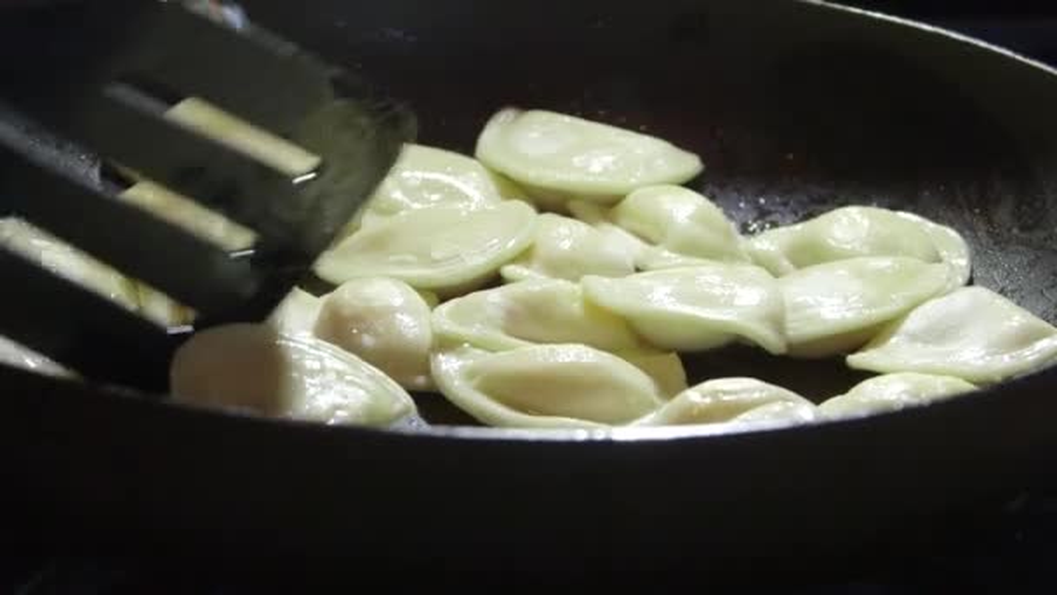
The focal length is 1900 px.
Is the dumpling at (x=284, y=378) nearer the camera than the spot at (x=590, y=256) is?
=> yes
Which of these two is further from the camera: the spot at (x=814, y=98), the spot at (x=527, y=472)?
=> spot at (x=814, y=98)
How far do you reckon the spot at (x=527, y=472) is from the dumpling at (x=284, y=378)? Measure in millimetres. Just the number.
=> 114
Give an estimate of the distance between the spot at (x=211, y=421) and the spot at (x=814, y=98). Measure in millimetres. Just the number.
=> 313
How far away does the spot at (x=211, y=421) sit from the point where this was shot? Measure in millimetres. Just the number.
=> 391
